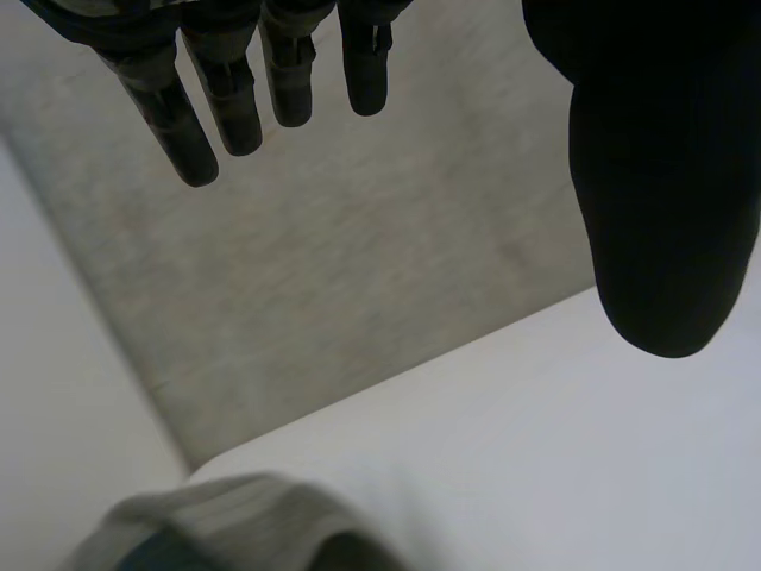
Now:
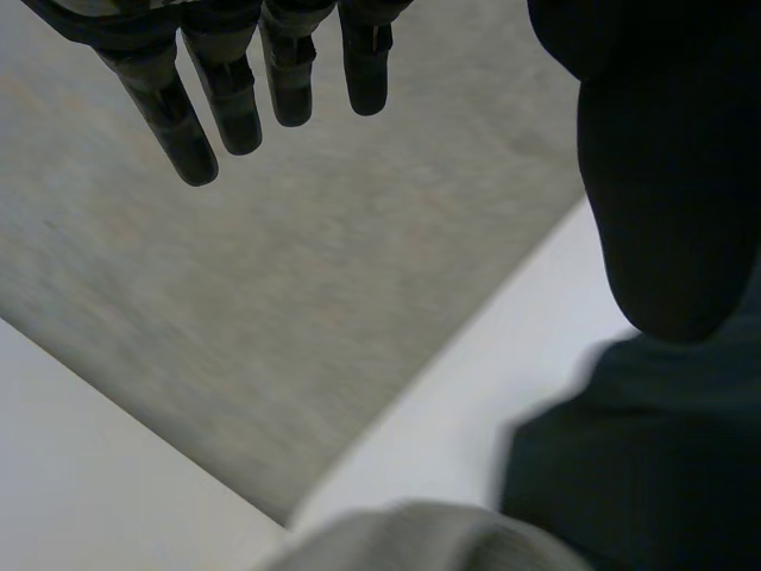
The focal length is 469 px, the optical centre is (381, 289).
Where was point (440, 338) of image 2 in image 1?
[383, 372]
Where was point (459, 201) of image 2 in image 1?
[443, 273]
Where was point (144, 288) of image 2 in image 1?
[164, 231]
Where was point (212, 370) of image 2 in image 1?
[189, 320]
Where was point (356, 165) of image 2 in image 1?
[377, 211]
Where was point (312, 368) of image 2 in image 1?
[271, 353]
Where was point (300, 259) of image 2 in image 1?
[301, 264]
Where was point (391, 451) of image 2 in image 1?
[309, 445]
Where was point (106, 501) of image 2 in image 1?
[65, 392]
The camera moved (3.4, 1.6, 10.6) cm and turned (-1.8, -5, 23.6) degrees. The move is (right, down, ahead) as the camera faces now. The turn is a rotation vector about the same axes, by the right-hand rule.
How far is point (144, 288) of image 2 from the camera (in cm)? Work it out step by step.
Same point in image 1: (164, 231)
Lens distortion: small
Corrected for the turn = (164, 231) rotated by (1.8, 5, -23.6) degrees = (203, 299)
Parallax in x = 203 - 144 = 59 px
Pixels from centre = 203 - 381 = -178 px
Depth = (focal length * move right - pixels from centre * move ahead) / parallax = (469 * 3.4 - (-178) * 10.6) / 59 = (1594.6 - (-1886.8)) / 59 = 3481.4 / 59 = 59.0 cm
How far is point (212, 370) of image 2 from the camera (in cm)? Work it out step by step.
Same point in image 1: (189, 320)
Lens distortion: small
Corrected for the turn = (189, 320) rotated by (1.8, 5, -23.6) degrees = (259, 369)
Parallax in x = 259 - 212 = 47 px
Pixels from centre = 259 - 381 = -122 px
Depth = (focal length * move right - pixels from centre * move ahead) / parallax = (469 * 3.4 - (-122) * 10.6) / 47 = (1594.6 - (-1293.2)) / 47 = 2887.8 / 47 = 61.4 cm
